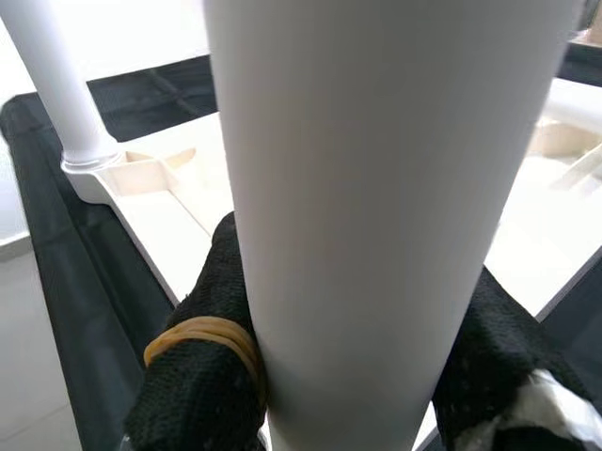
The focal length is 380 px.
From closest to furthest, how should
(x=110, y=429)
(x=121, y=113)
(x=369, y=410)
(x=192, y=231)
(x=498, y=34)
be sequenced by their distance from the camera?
(x=498, y=34), (x=369, y=410), (x=110, y=429), (x=192, y=231), (x=121, y=113)

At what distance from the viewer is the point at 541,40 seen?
0.04 metres

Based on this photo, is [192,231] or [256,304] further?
[192,231]

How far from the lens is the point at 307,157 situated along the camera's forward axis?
0.162 ft

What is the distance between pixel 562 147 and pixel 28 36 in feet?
1.51

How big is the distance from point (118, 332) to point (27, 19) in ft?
0.76

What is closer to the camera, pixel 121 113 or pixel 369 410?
pixel 369 410

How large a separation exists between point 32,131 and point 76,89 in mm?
224

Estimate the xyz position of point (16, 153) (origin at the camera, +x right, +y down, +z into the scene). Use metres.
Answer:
(-0.328, -0.073, 0.444)

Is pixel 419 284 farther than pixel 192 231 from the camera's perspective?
No

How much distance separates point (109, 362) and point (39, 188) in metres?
0.23

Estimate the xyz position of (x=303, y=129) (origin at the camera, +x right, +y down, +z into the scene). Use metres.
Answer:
(0.000, -0.011, 0.047)

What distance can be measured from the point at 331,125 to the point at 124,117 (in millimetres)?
531

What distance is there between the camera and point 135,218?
0.33 metres

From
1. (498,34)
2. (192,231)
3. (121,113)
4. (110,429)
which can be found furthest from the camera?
(121,113)

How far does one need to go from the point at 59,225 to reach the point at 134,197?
0.223ft

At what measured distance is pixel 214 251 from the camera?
0.247 ft

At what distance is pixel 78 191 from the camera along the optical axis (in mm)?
361

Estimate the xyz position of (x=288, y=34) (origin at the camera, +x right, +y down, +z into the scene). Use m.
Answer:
(-0.001, -0.020, 0.043)

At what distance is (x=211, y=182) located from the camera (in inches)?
14.10

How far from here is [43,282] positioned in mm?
299

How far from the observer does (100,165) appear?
349 mm

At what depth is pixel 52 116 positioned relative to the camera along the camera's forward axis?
1.066ft
